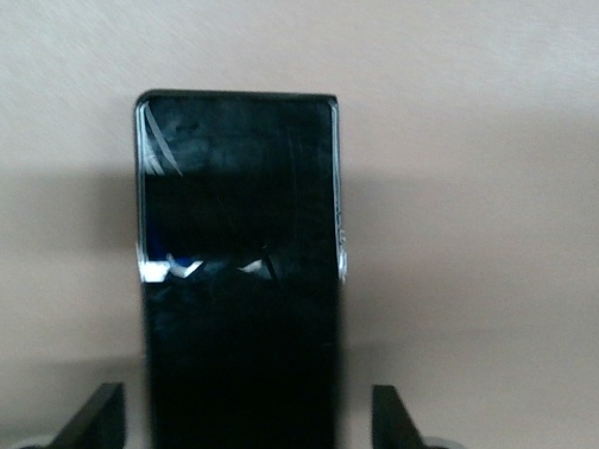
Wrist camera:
Tell me the distance from the viewpoint to pixel (429,51).
0.184 metres

How far are pixel (454,103) and pixel (429,51) from each other?
0.024 metres

Measure the straight-line distance from pixel (358,49) to pixel (322,297).
0.095 metres

Is pixel (322,297) farther from the camera than pixel (454,103), or is it the other way around?
pixel (454,103)

How far away from the viewer does pixel (121,81) sit?
0.156 metres

Find the depth of pixel (31,16).
0.144 metres

How far does pixel (506,14) lie from the point of view of this shot?
0.189 metres

